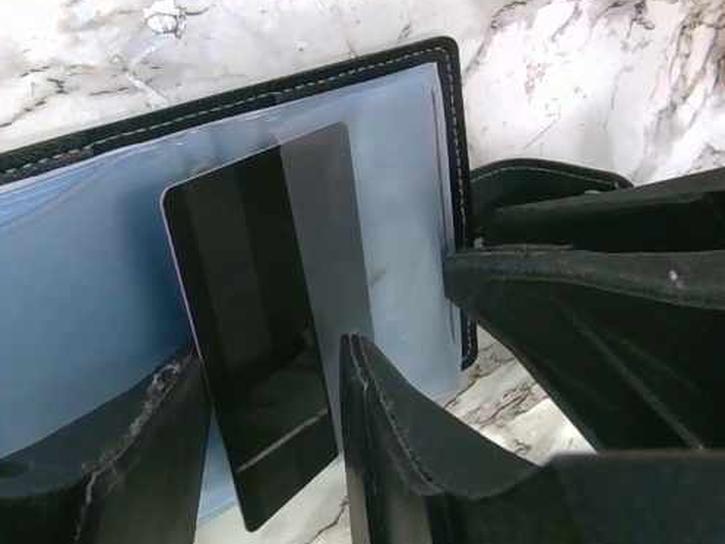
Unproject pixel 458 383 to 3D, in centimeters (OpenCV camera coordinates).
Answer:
(3.0, 3.6, 20.7)

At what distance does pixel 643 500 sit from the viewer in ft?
0.113

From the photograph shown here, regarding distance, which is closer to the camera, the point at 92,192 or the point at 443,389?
the point at 92,192

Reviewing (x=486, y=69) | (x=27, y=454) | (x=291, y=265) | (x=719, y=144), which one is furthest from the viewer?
(x=719, y=144)

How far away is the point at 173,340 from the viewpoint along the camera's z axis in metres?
0.136

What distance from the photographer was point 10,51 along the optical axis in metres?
0.112

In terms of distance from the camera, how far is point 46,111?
0.387 feet

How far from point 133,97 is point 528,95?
0.123m

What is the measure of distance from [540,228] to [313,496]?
0.336 ft

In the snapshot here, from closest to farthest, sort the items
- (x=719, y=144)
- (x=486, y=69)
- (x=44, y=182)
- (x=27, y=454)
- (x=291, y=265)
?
1. (x=27, y=454)
2. (x=44, y=182)
3. (x=291, y=265)
4. (x=486, y=69)
5. (x=719, y=144)

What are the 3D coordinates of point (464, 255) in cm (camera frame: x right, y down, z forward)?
(2.7, -0.5, 17.6)

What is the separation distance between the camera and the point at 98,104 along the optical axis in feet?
0.406

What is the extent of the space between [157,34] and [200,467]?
0.087 metres

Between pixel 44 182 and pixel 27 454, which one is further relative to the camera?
pixel 44 182

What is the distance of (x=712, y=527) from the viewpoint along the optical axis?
3.4cm

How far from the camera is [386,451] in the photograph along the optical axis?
3.20 inches

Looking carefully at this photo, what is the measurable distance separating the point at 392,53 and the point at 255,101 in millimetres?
42

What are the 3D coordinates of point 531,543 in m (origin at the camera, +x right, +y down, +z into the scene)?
(0.010, 0.015, 0.037)

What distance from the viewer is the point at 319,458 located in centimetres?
16.3

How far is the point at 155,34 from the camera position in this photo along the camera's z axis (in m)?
0.127

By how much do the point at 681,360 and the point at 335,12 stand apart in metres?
0.112

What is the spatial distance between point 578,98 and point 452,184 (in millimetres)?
66

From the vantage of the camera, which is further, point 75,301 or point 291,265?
point 291,265
